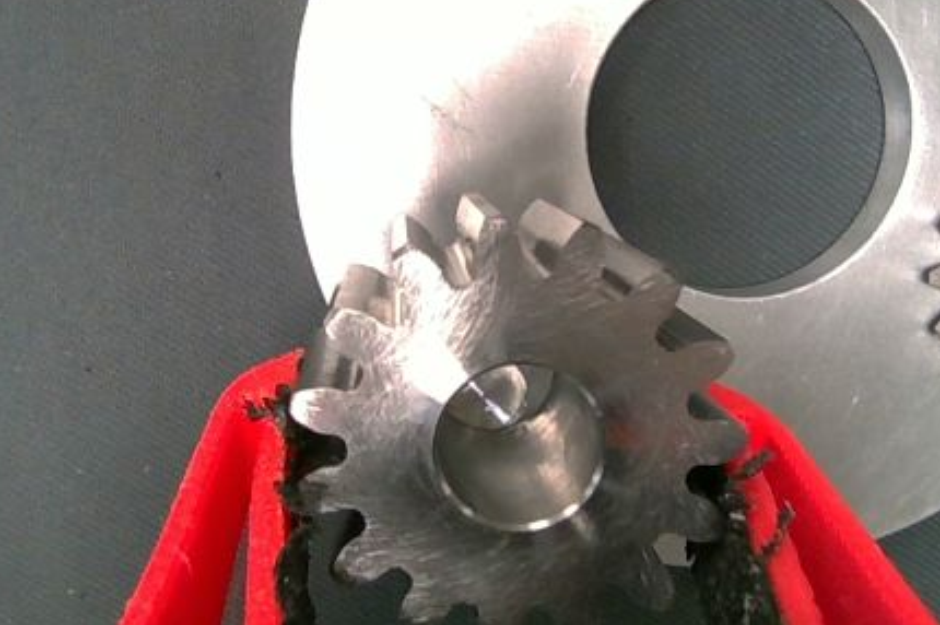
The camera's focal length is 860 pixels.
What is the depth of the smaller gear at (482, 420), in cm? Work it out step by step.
Real size: about 4.0 cm
Edges: (314, 347), (717, 522)
Size in pixels = sqrt((717 - 314)^2 + (522 - 347)^2) = 439 px
Distance from the camera = focal length * real size / size in pixels = 860 * 4.0 / 439 = 7.8 cm
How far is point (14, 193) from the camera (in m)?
0.133
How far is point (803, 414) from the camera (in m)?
0.135
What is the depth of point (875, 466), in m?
0.136
